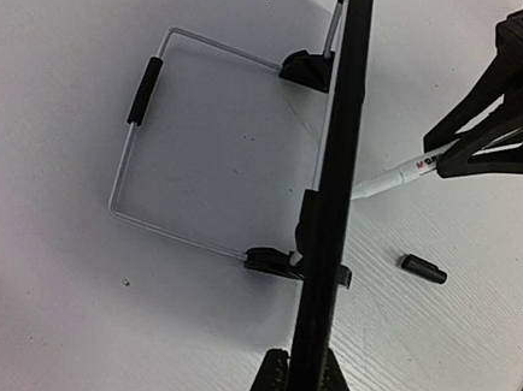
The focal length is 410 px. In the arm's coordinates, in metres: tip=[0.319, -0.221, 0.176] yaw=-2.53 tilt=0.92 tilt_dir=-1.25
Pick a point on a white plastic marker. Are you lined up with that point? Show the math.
White plastic marker: pixel (418, 166)
Where the gripper would land if lowered straight down: (208, 337)
Gap right in the picture ≈ 0.082 m
Gap up in the picture ≈ 0.085 m
Picture right, in the arm's axes = (cos(yaw), sin(yaw)) = (cos(-2.53), sin(-2.53)) = (-0.819, -0.574)
Picture up, in the arm's axes = (-sin(yaw), cos(yaw)) = (0.574, -0.819)
Move = gap right × picture right + gap up × picture up = 0.082 × (-0.819, -0.574) + 0.085 × (0.574, -0.819) = (-0.018, -0.117) m
Goal = tip + move = (0.319, -0.221) + (-0.018, -0.117) = (0.301, -0.338) m
Length of the move = √((-0.018)² + (-0.117)²) = 0.118 m
Lined up (within 0.02 m)? 0.118 ≥ 0.02, so no
